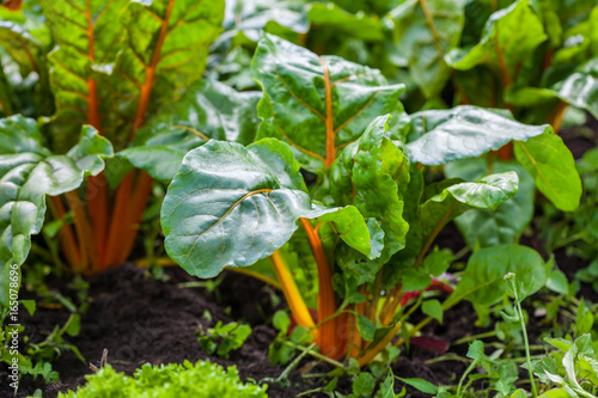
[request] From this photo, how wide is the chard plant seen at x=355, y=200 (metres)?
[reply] It measures about 0.34 metres.
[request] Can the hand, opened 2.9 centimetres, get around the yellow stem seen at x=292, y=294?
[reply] Yes.
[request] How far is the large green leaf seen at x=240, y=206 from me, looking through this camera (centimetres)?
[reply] Depth: 63 centimetres.
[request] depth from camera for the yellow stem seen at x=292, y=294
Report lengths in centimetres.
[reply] The yellow stem seen at x=292, y=294 sits about 76 centimetres away.
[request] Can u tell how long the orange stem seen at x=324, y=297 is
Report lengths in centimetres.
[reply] Somewhere around 12 centimetres.
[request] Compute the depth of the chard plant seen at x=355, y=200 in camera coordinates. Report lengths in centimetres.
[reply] Maybe 69 centimetres.
